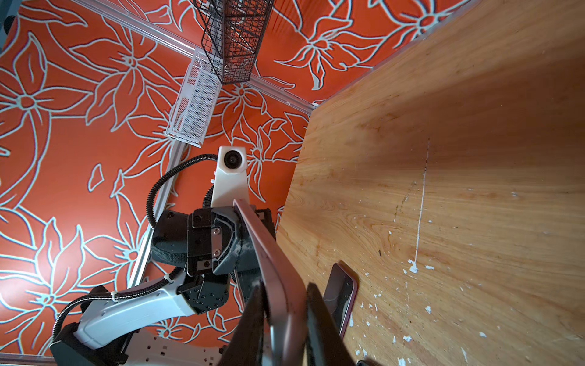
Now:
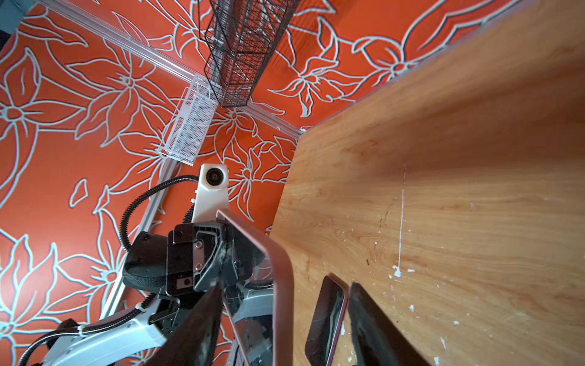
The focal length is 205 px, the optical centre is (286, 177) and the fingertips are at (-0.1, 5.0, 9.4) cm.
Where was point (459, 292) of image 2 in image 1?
[489, 299]
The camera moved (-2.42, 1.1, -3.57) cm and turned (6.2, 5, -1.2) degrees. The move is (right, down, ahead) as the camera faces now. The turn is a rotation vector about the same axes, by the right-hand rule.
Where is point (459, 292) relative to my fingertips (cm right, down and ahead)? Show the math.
Same point in image 1: (489, 299)
Lens distortion: small
Without the rotation = (489, 299) rotated by (-6.2, -5, 1.2) degrees = (466, 324)
Shift in y = 324 - 292 = 32 px
Pixels from centre = 324 - 177 = 147 px
Depth = (focal length * move down - pixels from centre * move ahead) / shift = (205 * 1.1 - 147 * (-3.57)) / 32 = (225.5 - (-524.79)) / 32 = 750.29 / 32 = 23.4 cm
Right of the camera ≈ 19.9 cm
Down from the camera ≈ 12.3 cm
From the fingertips = (right, down, depth) - fingertips = (19.9, 12.3, 23.4) - (-0.1, 5.0, 9.4) = (20.0, 7.3, 14.0) cm
If I closed now, would that point be between the fingertips? no
